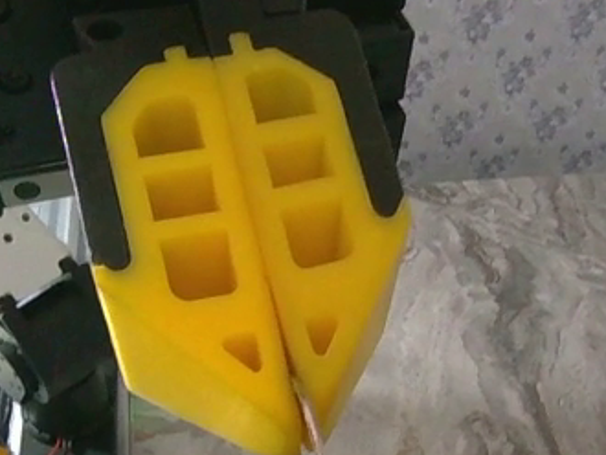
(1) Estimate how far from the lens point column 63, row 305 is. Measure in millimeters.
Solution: Its depth is about 454 millimeters.
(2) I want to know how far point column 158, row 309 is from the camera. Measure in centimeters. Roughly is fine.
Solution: Looks like 10 centimeters.
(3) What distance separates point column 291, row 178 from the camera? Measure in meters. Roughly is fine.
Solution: About 0.12 meters.
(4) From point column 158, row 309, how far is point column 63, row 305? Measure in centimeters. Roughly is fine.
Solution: ~37 centimeters
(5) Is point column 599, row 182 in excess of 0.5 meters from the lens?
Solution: yes
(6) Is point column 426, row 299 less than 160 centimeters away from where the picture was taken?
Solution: yes
